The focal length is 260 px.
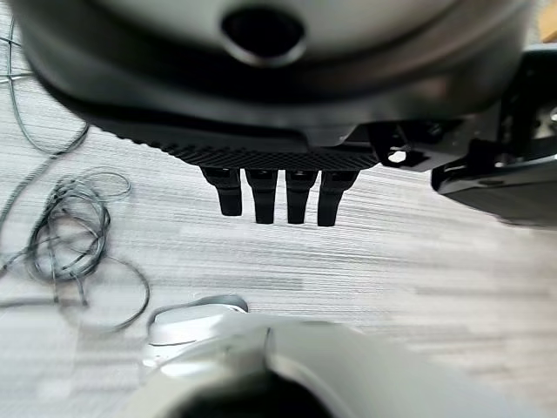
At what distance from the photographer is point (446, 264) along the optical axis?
79.5 cm

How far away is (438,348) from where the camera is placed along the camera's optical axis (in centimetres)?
77.6

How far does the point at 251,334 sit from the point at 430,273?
735 mm

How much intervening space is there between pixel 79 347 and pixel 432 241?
90.5cm

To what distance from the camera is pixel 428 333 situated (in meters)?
0.77

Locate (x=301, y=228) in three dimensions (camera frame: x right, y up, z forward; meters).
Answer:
(0.027, -0.023, 0.691)

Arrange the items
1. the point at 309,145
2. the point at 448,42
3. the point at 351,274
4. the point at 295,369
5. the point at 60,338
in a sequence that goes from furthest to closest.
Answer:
the point at 351,274 → the point at 60,338 → the point at 295,369 → the point at 309,145 → the point at 448,42

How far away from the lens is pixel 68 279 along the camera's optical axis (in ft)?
1.77

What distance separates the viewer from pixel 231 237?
25.07 inches

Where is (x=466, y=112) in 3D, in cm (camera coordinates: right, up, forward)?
(4.3, 2.6, 6.5)

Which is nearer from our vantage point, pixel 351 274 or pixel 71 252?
pixel 71 252

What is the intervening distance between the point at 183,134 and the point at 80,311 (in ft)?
2.15

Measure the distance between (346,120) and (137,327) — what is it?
2.120 feet

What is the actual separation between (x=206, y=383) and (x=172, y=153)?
164 millimetres

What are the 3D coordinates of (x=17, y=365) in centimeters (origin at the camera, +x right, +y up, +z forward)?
(-52.9, -28.1, 49.8)

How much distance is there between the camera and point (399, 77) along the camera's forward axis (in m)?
0.05

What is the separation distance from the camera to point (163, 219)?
600 millimetres

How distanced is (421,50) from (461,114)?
2.5 centimetres

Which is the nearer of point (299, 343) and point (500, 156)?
point (500, 156)

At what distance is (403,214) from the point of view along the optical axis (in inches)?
30.49

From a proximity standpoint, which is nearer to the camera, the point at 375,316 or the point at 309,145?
the point at 309,145

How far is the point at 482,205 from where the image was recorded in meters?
0.12

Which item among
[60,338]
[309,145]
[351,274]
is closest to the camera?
[309,145]
